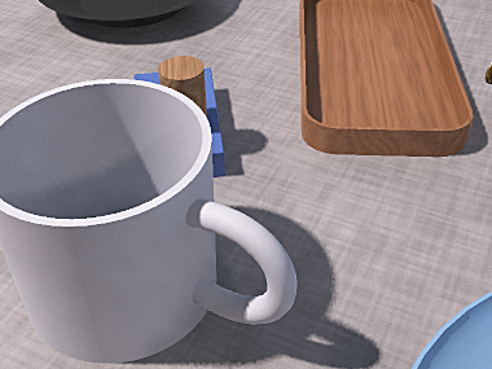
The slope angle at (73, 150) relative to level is 89°.
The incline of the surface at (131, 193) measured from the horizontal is 89°.
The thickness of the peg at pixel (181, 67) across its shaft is 0.023 meters.
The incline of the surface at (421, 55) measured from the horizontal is 0°.
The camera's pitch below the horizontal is 42°.
